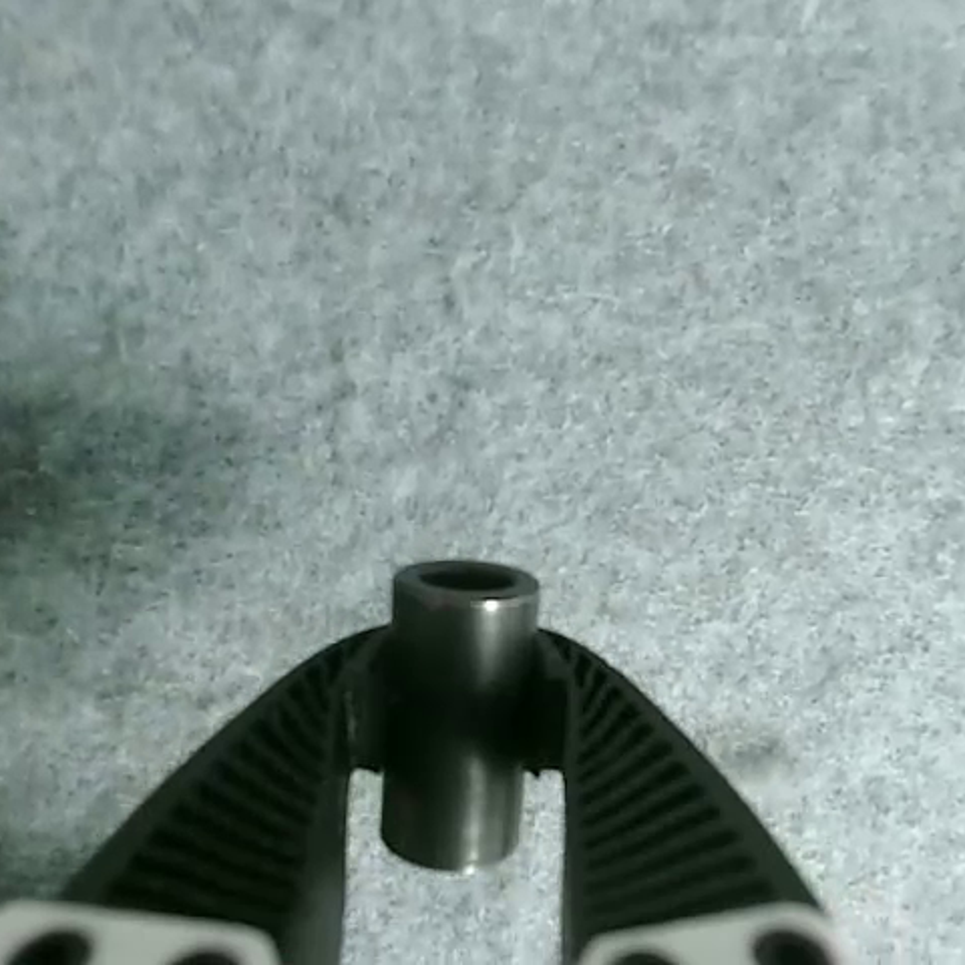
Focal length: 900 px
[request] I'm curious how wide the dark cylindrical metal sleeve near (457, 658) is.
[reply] 1.7 centimeters
